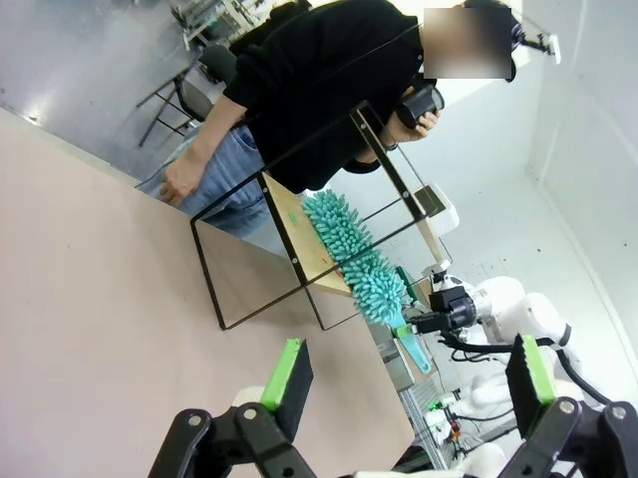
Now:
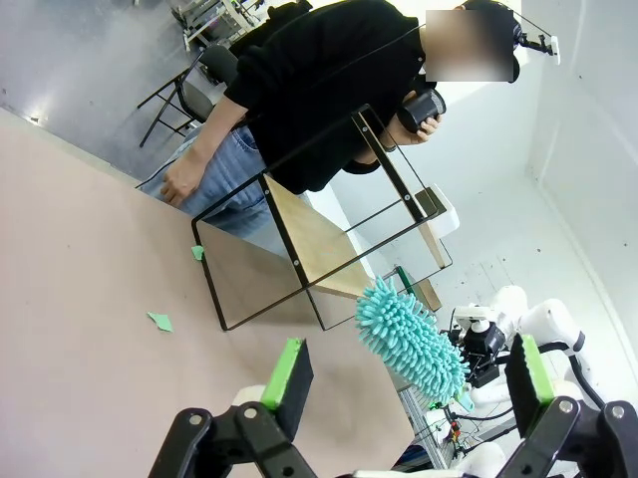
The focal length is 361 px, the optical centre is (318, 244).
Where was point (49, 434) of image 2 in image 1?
[47, 435]
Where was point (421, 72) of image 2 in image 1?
[420, 70]
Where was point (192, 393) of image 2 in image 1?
[191, 394]
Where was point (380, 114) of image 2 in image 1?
[379, 111]
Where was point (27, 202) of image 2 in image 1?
[26, 202]
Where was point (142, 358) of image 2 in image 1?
[141, 359]
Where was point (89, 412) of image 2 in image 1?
[87, 413]
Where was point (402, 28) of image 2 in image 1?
[401, 26]
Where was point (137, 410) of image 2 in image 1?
[135, 411]
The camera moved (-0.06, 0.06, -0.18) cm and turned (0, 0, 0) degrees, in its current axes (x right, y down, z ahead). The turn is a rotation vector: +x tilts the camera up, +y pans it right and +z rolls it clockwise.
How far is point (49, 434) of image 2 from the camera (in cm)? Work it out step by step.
Same point in image 1: (47, 435)
Lens distortion: too large to triangulate
Depth by eye ~ 23.3 cm
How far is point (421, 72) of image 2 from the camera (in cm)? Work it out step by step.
Same point in image 1: (420, 70)
Lens distortion: too large to triangulate
Depth by eye ~ 72.9 cm
